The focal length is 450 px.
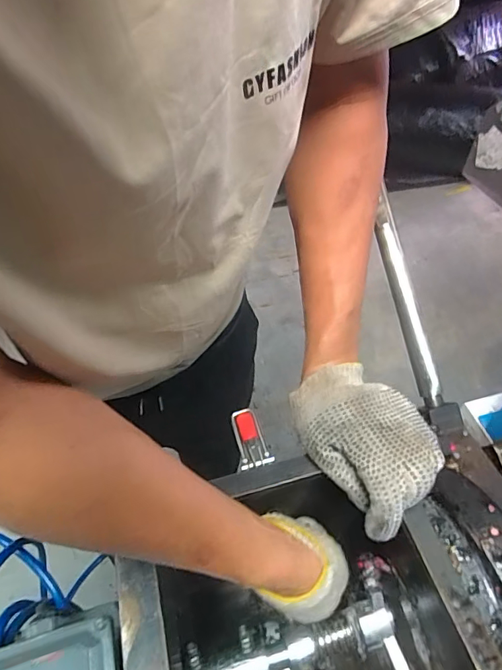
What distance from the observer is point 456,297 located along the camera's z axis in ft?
6.652

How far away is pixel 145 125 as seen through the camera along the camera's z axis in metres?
0.192

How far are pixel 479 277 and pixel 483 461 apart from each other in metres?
1.741

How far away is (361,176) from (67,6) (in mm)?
283

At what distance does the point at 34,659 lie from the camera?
322mm

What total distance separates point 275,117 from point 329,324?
0.205 meters

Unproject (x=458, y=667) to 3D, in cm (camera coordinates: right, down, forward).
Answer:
(16.4, 26.3, 35.6)

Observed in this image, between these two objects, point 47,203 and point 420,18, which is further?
point 420,18

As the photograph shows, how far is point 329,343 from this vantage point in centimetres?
42.3

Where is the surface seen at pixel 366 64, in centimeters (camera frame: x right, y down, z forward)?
(9.1, -21.3, 35.5)

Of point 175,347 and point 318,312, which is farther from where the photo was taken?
point 318,312

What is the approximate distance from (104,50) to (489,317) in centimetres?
199.6

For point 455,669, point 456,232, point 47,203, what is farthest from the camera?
point 456,232

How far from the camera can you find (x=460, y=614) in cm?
33.6

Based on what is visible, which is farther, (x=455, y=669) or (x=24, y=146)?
(x=455, y=669)

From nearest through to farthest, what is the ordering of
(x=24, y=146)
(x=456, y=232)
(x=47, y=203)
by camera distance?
(x=24, y=146) → (x=47, y=203) → (x=456, y=232)

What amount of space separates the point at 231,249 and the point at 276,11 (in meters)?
0.143

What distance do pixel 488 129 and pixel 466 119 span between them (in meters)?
1.826

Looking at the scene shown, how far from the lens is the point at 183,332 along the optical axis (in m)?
0.354

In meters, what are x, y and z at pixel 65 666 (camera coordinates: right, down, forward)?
(-0.132, 0.236, 0.321)

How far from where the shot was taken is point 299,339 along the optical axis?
1.780 meters

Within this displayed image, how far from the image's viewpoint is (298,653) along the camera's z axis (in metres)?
0.422

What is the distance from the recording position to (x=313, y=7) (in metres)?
0.243
